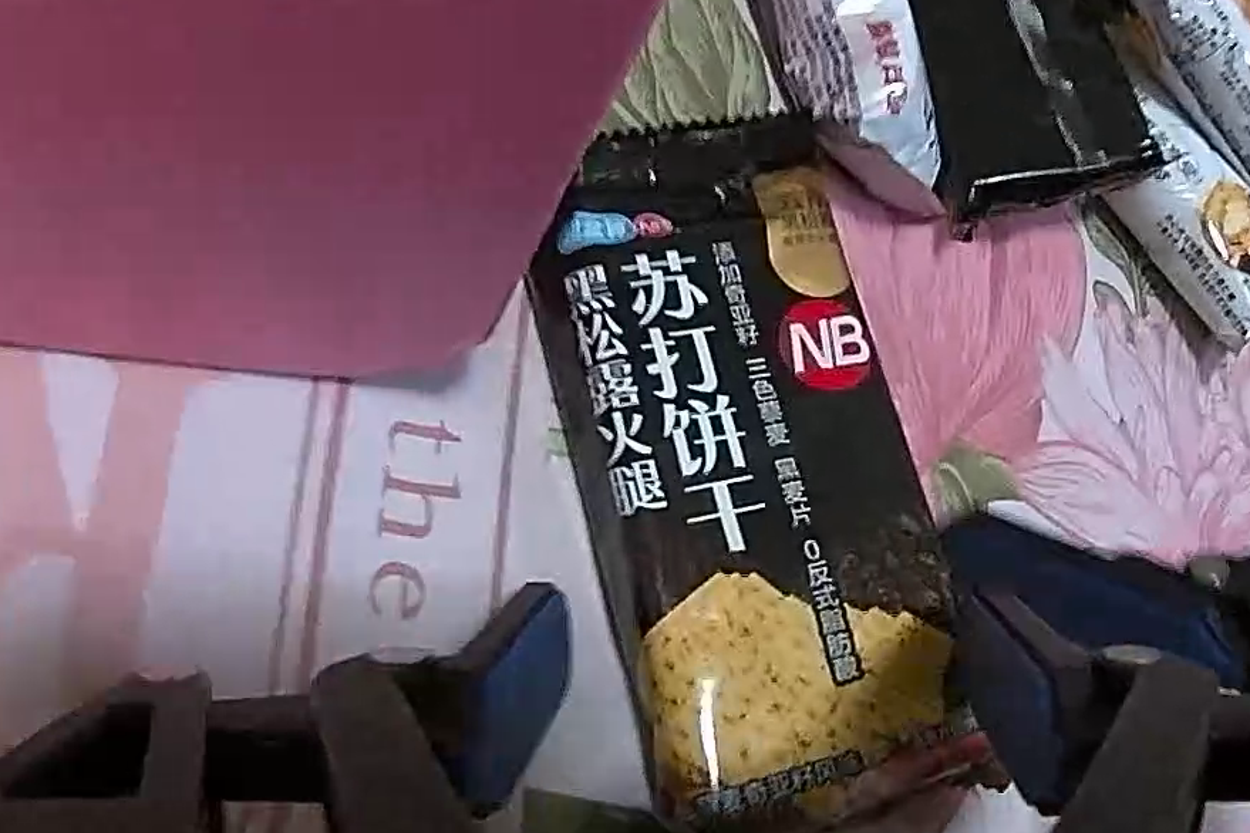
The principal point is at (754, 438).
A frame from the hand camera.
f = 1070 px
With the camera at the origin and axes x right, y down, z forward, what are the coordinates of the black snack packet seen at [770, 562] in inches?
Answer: (0.1, 1.2, 6.4)
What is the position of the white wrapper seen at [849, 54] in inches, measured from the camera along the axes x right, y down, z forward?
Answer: (0.7, -2.4, 7.9)
